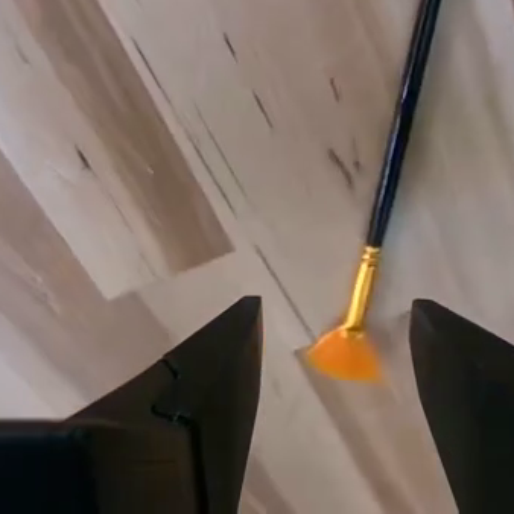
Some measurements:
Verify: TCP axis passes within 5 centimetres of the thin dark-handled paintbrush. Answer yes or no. Yes
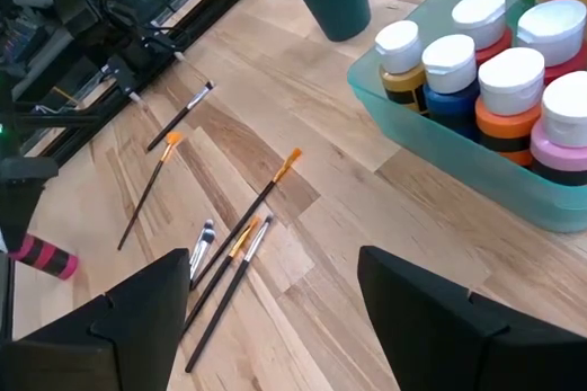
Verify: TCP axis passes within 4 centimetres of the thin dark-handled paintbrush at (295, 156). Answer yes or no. No
